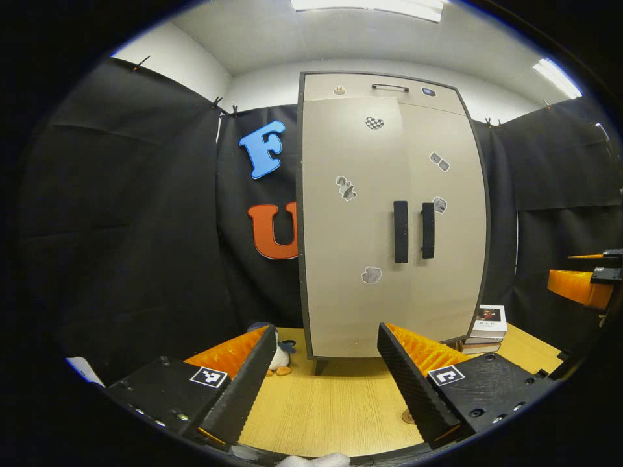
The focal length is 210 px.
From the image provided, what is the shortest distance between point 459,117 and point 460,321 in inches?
26.11

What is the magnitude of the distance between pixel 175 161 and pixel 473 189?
3.384ft

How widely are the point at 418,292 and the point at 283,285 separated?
0.725m

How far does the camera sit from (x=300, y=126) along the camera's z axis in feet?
1.426

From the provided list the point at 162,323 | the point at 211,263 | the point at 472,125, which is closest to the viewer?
the point at 472,125

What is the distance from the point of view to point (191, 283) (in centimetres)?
76.0

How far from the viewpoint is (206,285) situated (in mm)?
844

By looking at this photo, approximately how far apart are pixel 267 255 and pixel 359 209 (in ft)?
2.254

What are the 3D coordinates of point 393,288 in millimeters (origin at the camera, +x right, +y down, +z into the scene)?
(186, 143, 432)

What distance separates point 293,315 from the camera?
104.2cm

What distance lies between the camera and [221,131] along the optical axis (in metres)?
0.931

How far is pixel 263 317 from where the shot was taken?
1.049 metres

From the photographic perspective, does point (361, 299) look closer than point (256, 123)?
Yes

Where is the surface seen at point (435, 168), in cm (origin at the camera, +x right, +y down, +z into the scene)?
(28.6, -17.4, 40.1)

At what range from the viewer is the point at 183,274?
73.0cm

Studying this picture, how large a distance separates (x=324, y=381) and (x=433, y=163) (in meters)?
0.752

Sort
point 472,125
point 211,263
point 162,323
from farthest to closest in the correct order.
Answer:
point 211,263
point 162,323
point 472,125

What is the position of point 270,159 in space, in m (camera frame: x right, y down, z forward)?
(-0.212, -0.421, 0.974)

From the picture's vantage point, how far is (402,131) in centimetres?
40.3

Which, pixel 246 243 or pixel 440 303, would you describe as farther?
pixel 246 243

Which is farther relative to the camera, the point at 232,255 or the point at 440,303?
the point at 232,255

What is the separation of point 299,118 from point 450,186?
411 millimetres

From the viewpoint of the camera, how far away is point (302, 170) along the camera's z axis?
1.438 ft
